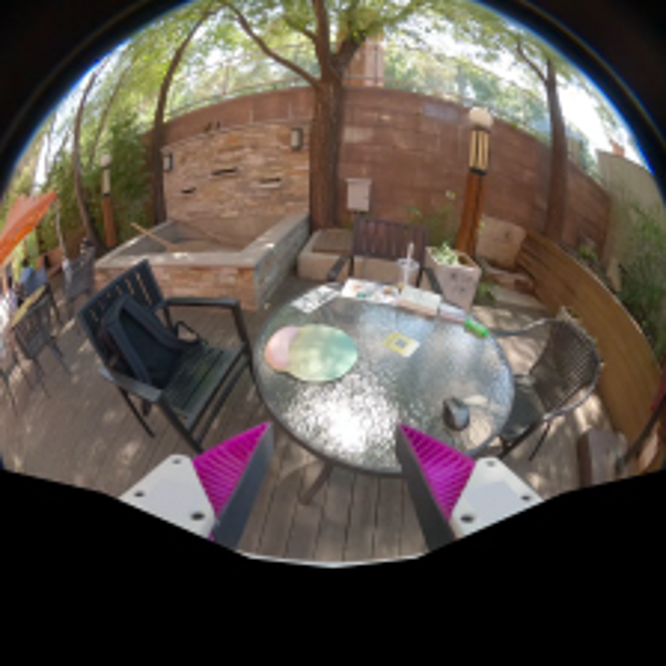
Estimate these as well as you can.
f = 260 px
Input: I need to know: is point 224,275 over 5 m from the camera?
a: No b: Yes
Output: a
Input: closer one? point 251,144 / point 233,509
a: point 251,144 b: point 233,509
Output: b
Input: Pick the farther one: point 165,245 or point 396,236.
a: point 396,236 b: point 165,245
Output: b
